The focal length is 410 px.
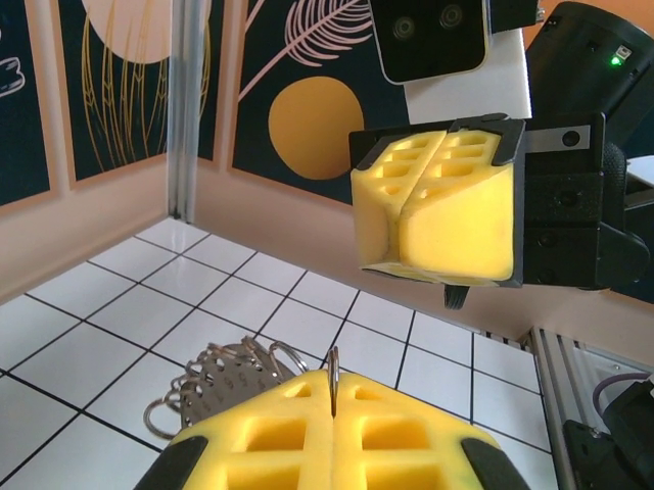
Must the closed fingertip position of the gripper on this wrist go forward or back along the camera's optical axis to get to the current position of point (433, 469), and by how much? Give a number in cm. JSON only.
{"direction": "back", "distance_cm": 3.5}

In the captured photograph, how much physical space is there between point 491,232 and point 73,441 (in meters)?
0.440

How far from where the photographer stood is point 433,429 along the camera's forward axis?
0.067m

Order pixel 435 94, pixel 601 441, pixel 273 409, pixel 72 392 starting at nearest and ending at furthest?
1. pixel 273 409
2. pixel 435 94
3. pixel 72 392
4. pixel 601 441

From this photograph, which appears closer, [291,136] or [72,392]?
[72,392]

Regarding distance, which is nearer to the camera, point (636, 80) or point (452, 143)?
point (452, 143)

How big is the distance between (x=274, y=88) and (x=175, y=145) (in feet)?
0.750

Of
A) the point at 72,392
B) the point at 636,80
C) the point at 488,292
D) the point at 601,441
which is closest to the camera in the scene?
the point at 636,80

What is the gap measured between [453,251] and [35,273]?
64.6 cm

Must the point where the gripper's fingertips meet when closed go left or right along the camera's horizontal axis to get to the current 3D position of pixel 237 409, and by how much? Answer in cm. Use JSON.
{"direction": "left", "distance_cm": 1.7}

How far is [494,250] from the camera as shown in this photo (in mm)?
113

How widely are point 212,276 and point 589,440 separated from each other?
1.880 ft

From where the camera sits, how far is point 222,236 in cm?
79.8

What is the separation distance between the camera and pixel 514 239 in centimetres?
11.7

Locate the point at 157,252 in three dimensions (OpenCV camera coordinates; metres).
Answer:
(-0.282, 0.009, 0.680)

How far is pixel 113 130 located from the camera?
635mm

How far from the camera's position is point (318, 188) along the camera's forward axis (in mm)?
756

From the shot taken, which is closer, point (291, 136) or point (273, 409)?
point (273, 409)

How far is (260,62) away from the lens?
0.693 meters

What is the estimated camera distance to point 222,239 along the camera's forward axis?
76.0 cm

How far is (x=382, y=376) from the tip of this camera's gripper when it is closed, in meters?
0.477

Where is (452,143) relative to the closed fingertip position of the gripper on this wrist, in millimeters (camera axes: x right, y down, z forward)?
(42, -70, 45)

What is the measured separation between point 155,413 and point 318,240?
449mm

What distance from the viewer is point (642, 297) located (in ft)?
2.125

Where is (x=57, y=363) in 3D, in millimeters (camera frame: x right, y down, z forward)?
(-303, 132, 454)

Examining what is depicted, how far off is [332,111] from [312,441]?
679mm

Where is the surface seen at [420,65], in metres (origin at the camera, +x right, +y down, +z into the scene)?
(0.039, -0.074, 0.164)
